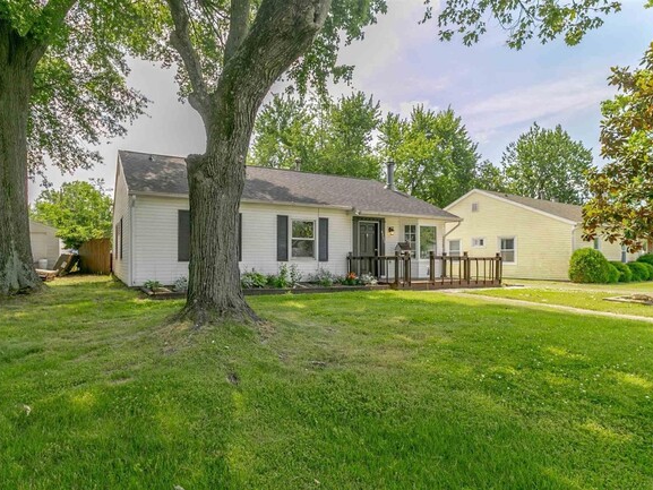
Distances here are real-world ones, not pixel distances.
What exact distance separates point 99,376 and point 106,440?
3.85 feet

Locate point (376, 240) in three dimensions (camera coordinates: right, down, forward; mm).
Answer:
(1840, -169, 14056)

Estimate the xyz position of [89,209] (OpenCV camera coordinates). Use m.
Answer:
(-17.59, -2.61, 27.83)

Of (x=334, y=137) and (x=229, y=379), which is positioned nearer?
(x=229, y=379)

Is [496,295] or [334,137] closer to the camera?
[496,295]

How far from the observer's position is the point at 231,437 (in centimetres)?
246

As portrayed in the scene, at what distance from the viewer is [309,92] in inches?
384

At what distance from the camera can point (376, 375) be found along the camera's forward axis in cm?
356

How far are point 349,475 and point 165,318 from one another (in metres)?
3.70

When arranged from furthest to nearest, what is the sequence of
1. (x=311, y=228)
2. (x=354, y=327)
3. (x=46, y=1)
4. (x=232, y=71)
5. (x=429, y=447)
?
(x=311, y=228)
(x=46, y=1)
(x=354, y=327)
(x=232, y=71)
(x=429, y=447)

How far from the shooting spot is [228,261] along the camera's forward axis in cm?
475

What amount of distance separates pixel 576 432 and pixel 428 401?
3.31 feet

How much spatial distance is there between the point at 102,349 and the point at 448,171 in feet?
102

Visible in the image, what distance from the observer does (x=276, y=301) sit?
8.34 meters

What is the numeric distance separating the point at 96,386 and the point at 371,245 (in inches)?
451

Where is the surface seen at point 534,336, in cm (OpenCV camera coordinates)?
(282, 124, 517)

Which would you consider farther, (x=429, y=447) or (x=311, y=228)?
(x=311, y=228)

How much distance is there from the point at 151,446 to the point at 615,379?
13.3ft

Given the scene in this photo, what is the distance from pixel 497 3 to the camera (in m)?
7.39

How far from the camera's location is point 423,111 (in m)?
33.8

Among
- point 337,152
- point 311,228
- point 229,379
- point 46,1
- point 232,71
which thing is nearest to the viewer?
point 229,379

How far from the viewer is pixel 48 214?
27.1 metres

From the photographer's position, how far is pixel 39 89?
39.1ft
